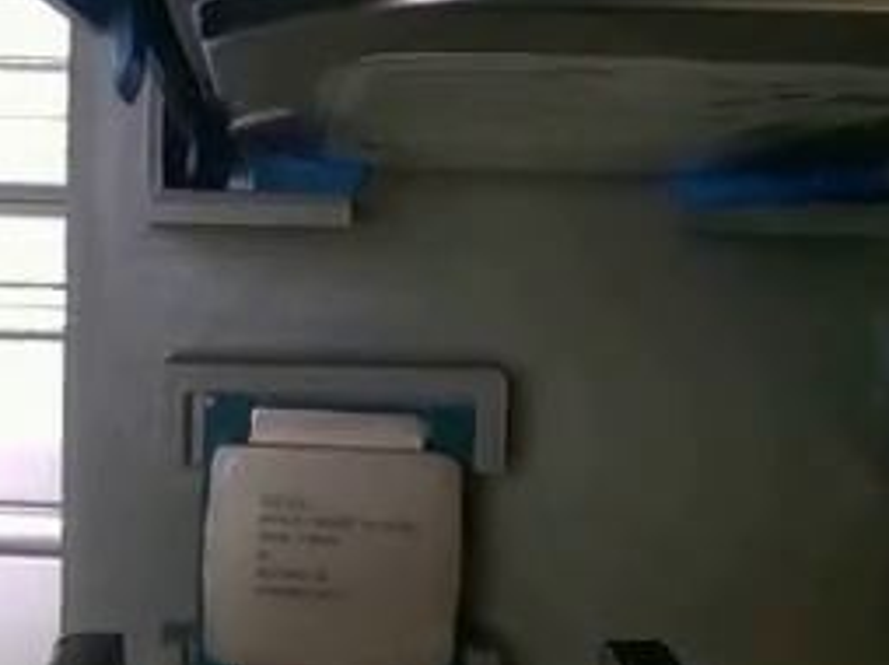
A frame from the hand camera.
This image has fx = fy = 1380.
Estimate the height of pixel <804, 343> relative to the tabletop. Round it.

0.00 meters.

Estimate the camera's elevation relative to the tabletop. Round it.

0.24 meters.

